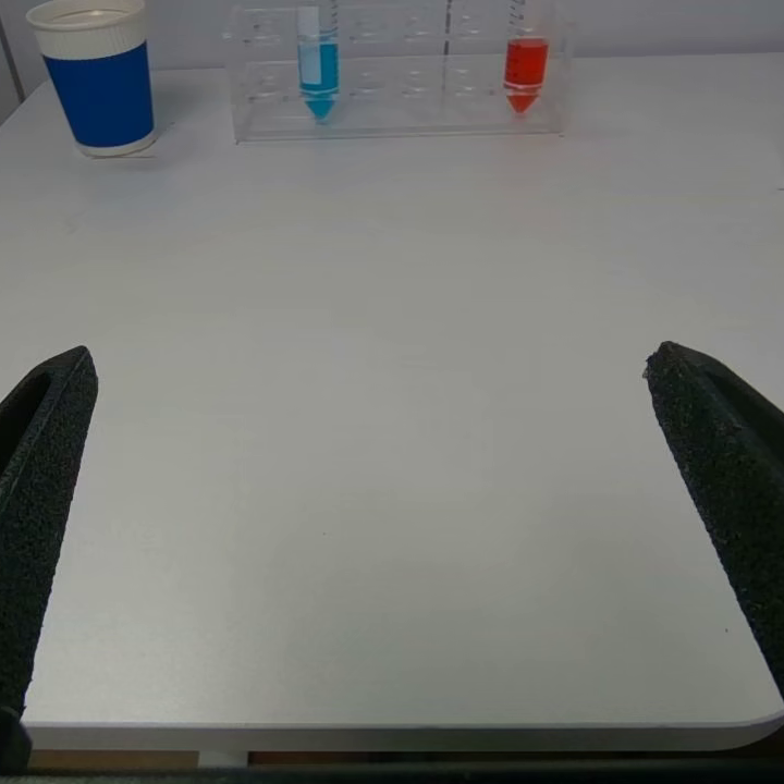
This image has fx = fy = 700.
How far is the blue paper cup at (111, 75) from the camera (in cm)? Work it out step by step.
Real span ≈ 6.5 cm
Endpoints: (52, 80), (149, 72)
Span in the image = √((149 − 52)² + (80 − 72)²) = 97 px
Distance from the camera = focal length × real span / span in the image = 700 × 6.5 / 97 = 46.9 cm
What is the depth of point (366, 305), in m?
0.36
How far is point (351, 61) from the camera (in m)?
0.62
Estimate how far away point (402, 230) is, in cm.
41.7
